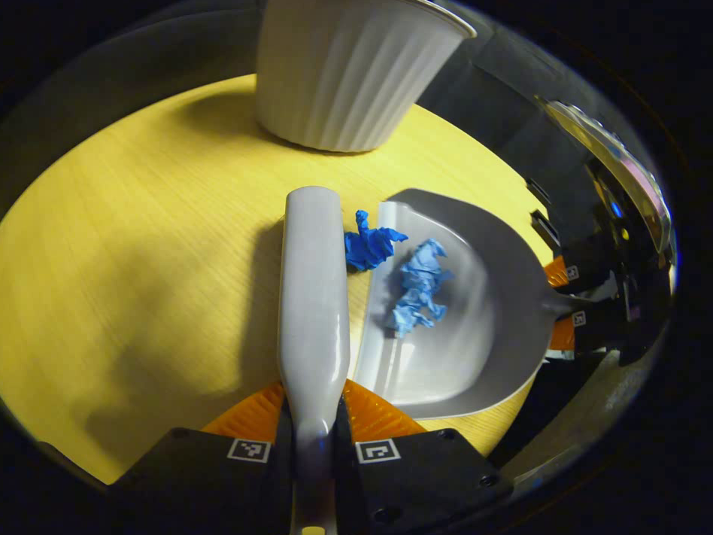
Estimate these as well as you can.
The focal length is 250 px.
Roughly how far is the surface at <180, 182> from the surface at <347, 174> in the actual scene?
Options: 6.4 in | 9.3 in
6.4 in
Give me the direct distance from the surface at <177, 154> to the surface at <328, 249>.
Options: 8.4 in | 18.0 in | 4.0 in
8.4 in
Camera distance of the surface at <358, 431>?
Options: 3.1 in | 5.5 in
3.1 in
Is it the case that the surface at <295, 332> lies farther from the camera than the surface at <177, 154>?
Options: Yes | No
No
